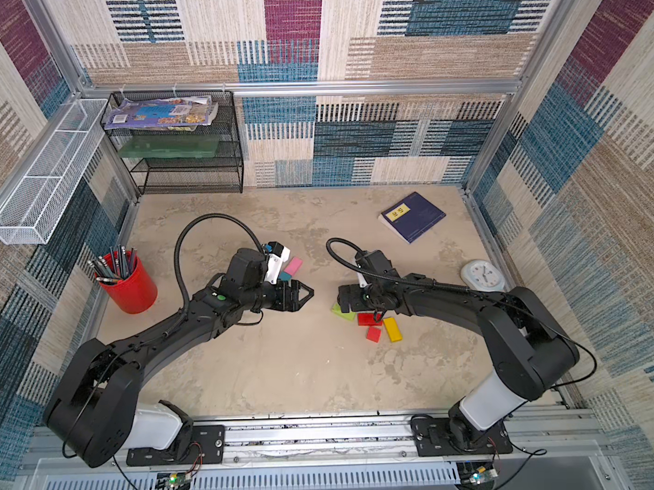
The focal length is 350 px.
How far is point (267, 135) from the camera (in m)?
1.110
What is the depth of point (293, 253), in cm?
107.5
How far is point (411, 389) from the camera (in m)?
0.823
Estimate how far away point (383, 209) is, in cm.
116.7
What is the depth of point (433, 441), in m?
0.745
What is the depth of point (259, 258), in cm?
68.8
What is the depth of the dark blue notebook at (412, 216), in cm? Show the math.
Opposite edges: (400, 200), (425, 232)
True span ≈ 13.2 cm
Span in pixels = sqrt((425 - 400)^2 + (232 - 200)^2) = 41 px
Distance from the camera = focal length * true span / span in pixels = 350 * 13.2 / 41 = 112.7 cm
